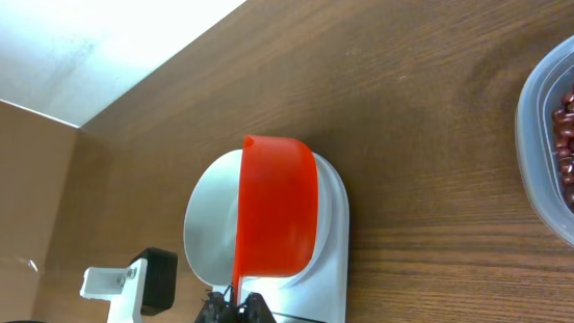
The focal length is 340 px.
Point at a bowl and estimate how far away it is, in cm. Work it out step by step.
Pixel: (552, 77)
Edge pixels: (546, 55), (546, 224)
Size in pixels = 224 - 55 = 169 px
Actual size ~ 8.4 cm
Distance = focal length * actual size / size in pixels = 340 * 8.4 / 169 = 16.9 cm
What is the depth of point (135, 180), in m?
0.639
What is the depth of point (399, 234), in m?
0.267
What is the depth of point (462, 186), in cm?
24.5
